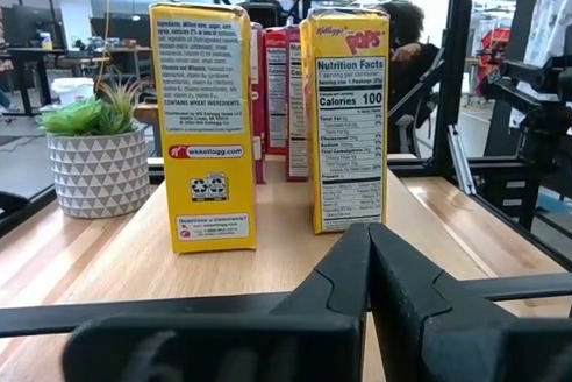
Along whichever side is longest, how long is the yellow box at [200, 34]?

0.121 m.

For my lab report, what is the width of the yellow box at [200, 34]?

0.041 m.

Which of the yellow box at [200, 34] and the red box at [276, 34] is the camera farther from?

The red box.

What is the true 3D distance from the red box at [276, 34] to the yellow box at [200, 34]?

0.206 m.

